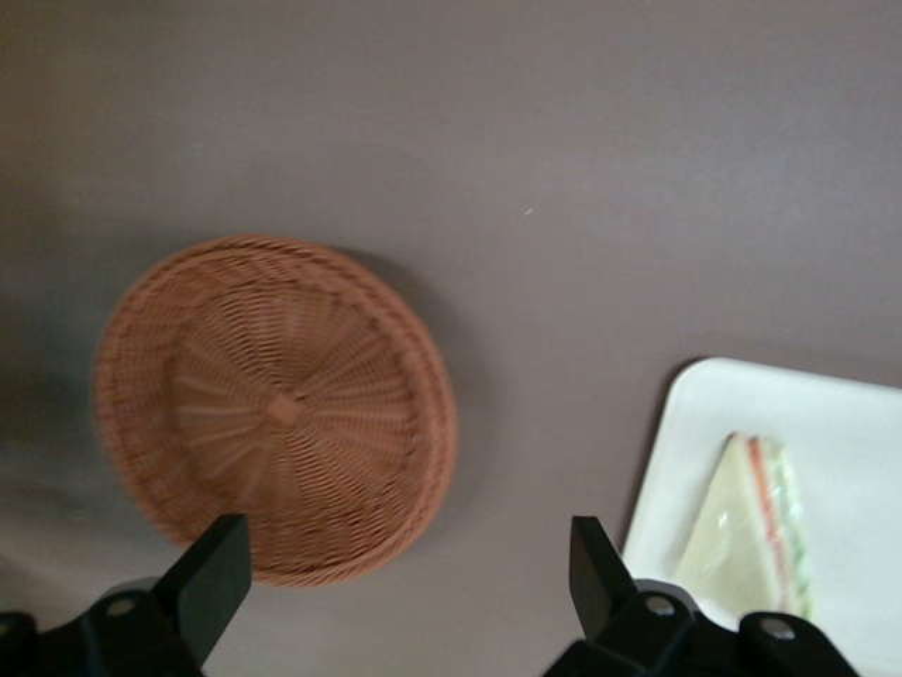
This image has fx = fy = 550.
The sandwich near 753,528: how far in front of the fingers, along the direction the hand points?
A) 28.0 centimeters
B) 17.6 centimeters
A) 28.0 centimeters

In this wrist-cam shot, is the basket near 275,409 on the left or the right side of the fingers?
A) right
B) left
B) left

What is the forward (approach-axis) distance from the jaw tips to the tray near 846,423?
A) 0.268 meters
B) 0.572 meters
A) 0.268 meters

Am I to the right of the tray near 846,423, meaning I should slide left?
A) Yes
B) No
B) No

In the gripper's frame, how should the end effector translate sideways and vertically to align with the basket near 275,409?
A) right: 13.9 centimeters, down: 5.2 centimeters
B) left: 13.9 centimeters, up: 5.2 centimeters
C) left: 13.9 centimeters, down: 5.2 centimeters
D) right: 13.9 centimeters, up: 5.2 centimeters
C) left: 13.9 centimeters, down: 5.2 centimeters

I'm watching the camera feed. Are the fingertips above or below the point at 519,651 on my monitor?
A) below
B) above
B) above

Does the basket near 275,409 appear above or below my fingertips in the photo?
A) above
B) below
A) above

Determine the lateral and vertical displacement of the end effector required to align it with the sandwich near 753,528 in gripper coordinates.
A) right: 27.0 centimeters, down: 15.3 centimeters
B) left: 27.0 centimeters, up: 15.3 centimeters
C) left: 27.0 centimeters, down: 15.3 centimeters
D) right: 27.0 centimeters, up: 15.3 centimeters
A) right: 27.0 centimeters, down: 15.3 centimeters

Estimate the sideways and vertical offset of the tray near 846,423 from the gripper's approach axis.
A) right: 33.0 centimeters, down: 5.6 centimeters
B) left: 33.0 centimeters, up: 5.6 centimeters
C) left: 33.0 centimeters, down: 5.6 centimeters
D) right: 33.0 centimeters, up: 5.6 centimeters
A) right: 33.0 centimeters, down: 5.6 centimeters

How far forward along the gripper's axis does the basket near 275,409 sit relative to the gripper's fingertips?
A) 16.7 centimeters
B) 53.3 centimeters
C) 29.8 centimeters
C) 29.8 centimeters

